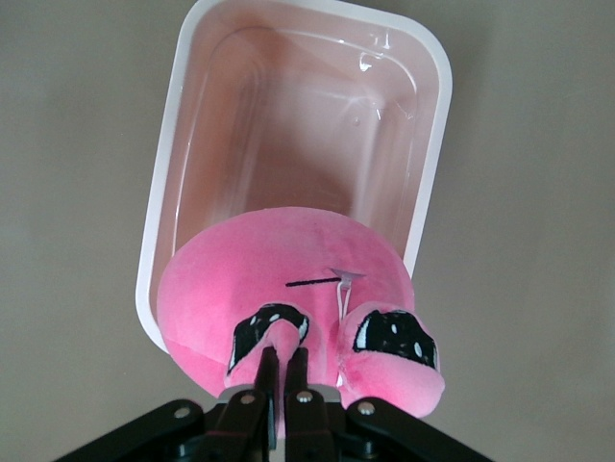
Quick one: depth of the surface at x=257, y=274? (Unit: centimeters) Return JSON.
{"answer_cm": 20.4}
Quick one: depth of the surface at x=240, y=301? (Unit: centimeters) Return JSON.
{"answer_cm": 19.7}
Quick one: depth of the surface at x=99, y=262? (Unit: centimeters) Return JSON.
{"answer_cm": 45.6}
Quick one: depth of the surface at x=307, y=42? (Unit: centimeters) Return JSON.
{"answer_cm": 39.3}
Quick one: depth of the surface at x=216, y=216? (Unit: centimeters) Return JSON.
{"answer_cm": 44.8}
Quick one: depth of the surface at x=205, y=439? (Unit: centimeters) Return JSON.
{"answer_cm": 9.2}
